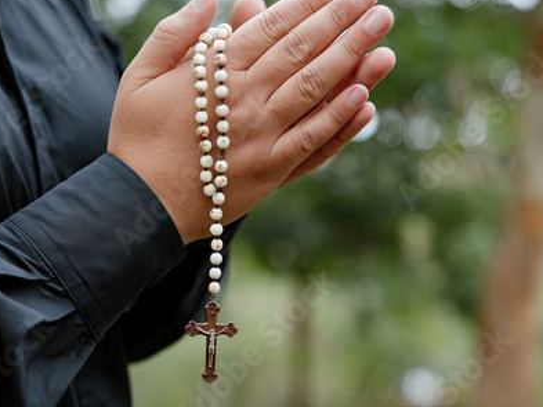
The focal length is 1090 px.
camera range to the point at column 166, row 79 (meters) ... 0.57
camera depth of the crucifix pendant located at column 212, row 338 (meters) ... 0.62
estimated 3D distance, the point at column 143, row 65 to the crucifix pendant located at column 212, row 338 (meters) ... 0.16
